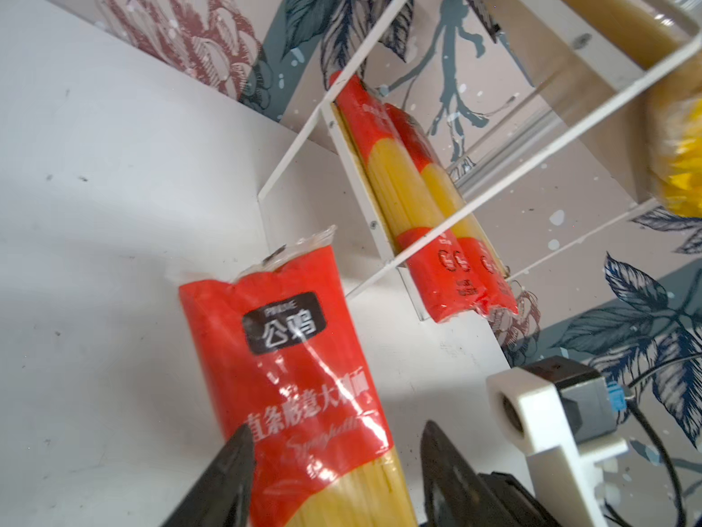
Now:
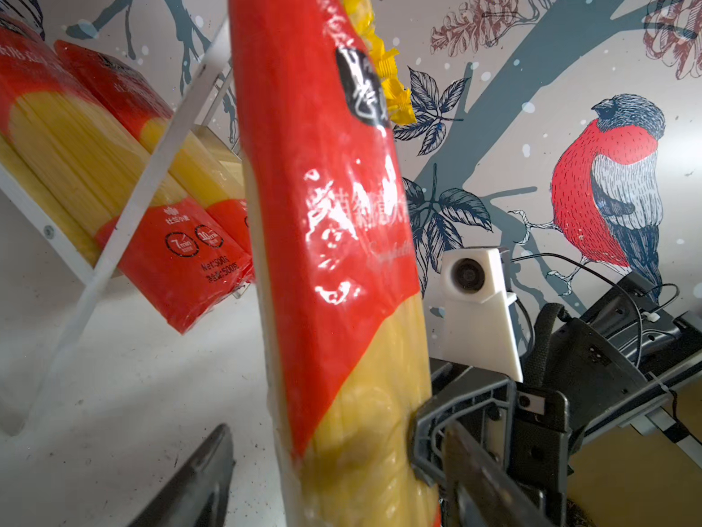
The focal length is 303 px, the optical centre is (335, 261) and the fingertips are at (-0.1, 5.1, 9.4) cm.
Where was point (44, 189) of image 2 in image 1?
[375, 197]
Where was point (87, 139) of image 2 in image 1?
[404, 172]
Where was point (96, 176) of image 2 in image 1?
[406, 197]
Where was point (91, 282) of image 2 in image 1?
[389, 264]
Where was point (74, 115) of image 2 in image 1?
[399, 156]
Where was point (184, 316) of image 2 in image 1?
[441, 310]
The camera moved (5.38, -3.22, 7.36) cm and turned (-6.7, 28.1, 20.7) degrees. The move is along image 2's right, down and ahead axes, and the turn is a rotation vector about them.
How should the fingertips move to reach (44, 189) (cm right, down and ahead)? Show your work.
Match in image 1: (375, 197)
Lens distortion: small
With the camera's turn undone = (375, 197) rotated by (6.7, -28.1, -20.7) degrees = (187, 170)
Parallax in x = 187 - 44 = 143 px
Pixels from centre = 187 - 335 = -148 px
Depth = (focal length · move right - pixels from centre · move ahead) / parallax = (303 · 5.38 - (-148) · 7.36) / 143 = (1630.14 - (-1089.28)) / 143 = 2719.42 / 143 = 19.0 cm
Right of the camera ≈ -18.3 cm
Down from the camera ≈ -4.3 cm
Offset = (right, down, depth) - fingertips = (-18.3, -4.3, 19.0) - (-0.1, 5.1, 9.4) = (-18.2, -9.4, 9.6) cm
Between the fingers? no
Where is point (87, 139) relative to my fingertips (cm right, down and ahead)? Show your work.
Match in image 1: (404, 172)
Lens distortion: small
With the camera's turn undone = (404, 172) rotated by (6.7, -28.1, -20.7) degrees = (208, 136)
Parallax in x = 208 - 87 = 121 px
Pixels from centre = 208 - 335 = -127 px
Depth = (focal length · move right - pixels from centre · move ahead) / parallax = (303 · 5.38 - (-127) · 7.36) / 121 = (1630.14 - (-934.72)) / 121 = 2564.86 / 121 = 21.2 cm
Right of the camera ≈ -17.4 cm
Down from the camera ≈ -8.0 cm
Offset = (right, down, depth) - fingertips = (-17.4, -8.0, 21.2) - (-0.1, 5.1, 9.4) = (-17.3, -13.1, 11.8) cm
Between the fingers? no
